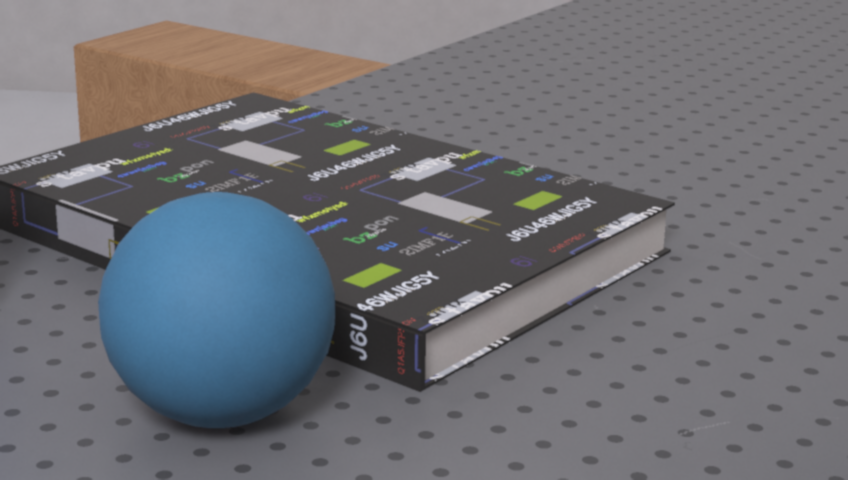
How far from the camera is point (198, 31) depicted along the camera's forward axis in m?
2.423

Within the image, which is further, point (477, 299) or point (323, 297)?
point (477, 299)

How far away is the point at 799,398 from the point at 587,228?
9.1 centimetres

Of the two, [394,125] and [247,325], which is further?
[394,125]

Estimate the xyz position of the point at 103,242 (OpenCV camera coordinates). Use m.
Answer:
(-0.097, 0.001, 0.454)

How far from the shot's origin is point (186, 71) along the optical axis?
7.264 feet

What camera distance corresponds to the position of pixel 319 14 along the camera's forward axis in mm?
3005

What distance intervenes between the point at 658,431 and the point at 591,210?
0.111 meters

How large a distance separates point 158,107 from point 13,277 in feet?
6.079

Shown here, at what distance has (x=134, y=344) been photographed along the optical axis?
1.117 ft

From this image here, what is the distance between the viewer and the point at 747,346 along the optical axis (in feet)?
1.361

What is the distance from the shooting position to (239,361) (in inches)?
13.30

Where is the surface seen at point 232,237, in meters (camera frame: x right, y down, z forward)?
(-0.044, -0.001, 0.341)

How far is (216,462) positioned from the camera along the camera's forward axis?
35.1cm

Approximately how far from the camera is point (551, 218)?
1.500ft

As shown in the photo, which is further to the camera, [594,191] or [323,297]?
[594,191]

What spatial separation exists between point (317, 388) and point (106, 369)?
0.187ft

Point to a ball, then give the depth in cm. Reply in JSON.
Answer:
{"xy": [216, 310], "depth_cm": 33.4}
